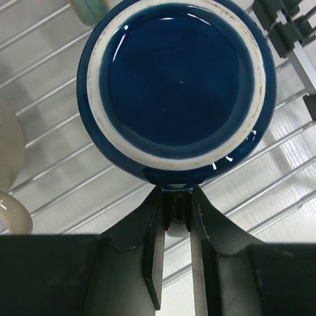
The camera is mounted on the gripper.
Prompt: What's the z-distance of the mug at (176, 85) from the camera? Tell me briefly.
Response: Approximately 99 mm.

Prompt: From the camera's point of view, is point (109, 114) more than 180 mm away?
Response: No

Prompt: How far away from the viewer does point (160, 179) sit? Tell me briefly.
Response: Its depth is about 101 mm.

Prompt: Is the gap between the camera and point (57, 61) smaller than 120 mm?
Response: No

